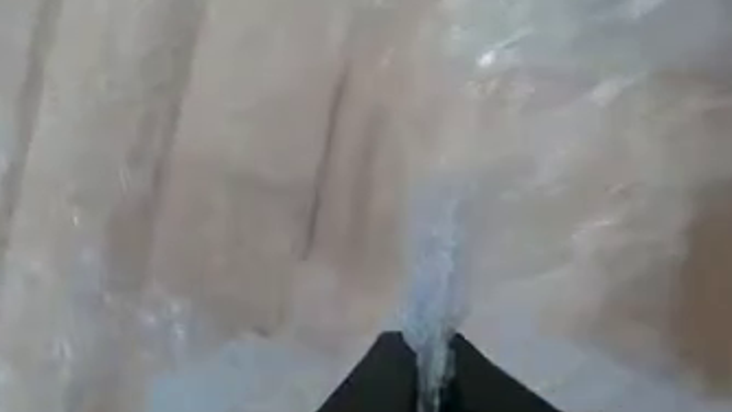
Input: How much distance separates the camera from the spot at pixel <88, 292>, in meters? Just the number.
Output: 0.206
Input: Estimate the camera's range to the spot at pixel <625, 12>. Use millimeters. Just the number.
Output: 208
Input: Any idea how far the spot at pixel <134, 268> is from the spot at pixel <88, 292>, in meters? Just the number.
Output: 0.016
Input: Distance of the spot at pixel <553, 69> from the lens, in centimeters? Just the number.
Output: 20.7
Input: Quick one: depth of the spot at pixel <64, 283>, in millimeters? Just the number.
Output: 207
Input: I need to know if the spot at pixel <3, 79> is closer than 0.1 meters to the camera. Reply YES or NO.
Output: NO
